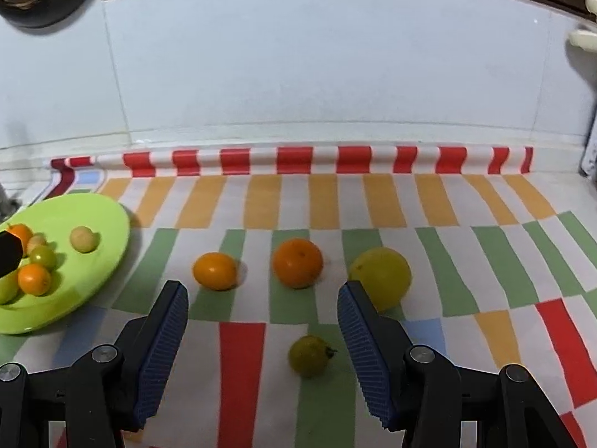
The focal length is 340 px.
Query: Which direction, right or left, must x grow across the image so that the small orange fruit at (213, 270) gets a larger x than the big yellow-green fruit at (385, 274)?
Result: Left
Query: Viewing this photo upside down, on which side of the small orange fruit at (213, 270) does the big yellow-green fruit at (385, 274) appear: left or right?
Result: Left
